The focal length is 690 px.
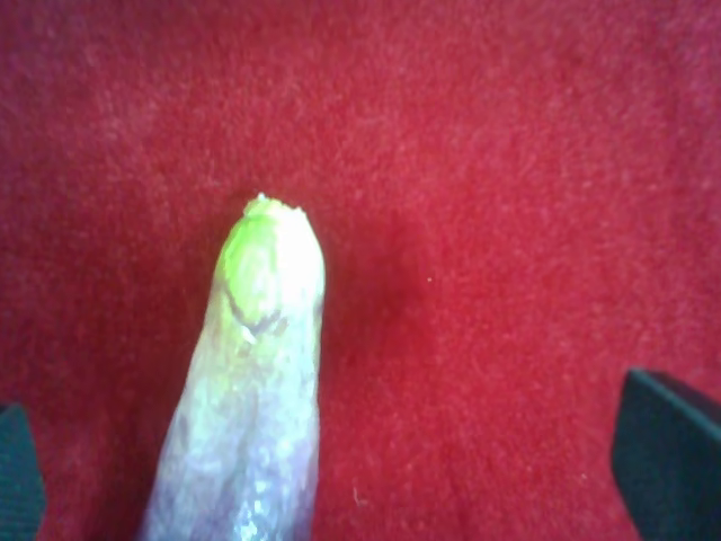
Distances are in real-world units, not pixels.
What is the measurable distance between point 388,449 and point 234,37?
0.376 feet

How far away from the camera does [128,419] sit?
183mm

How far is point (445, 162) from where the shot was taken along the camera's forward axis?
0.181 metres

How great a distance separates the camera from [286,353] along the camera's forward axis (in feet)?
0.509

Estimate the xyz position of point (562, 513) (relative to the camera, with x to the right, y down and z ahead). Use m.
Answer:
(0.055, 0.065, 0.196)

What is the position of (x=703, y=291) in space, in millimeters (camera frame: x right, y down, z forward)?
(93, 2, 191)

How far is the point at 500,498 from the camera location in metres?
0.194

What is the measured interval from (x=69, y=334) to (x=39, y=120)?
5.4 cm

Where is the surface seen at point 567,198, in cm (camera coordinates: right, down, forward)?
(5.4, -2.3, 18.5)

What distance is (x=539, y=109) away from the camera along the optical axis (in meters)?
0.182

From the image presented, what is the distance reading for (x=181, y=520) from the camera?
0.491 ft

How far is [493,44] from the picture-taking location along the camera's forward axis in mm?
179

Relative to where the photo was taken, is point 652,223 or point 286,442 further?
point 652,223

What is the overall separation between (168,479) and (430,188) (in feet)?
0.314

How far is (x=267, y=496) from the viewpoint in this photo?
0.152m

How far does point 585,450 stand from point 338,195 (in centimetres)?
9.8

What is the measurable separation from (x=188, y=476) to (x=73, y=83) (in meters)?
0.099

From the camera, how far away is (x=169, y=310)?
0.181 m

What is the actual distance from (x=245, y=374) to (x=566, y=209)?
9.5 cm

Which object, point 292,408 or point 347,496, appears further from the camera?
point 347,496

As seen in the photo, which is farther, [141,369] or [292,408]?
[141,369]
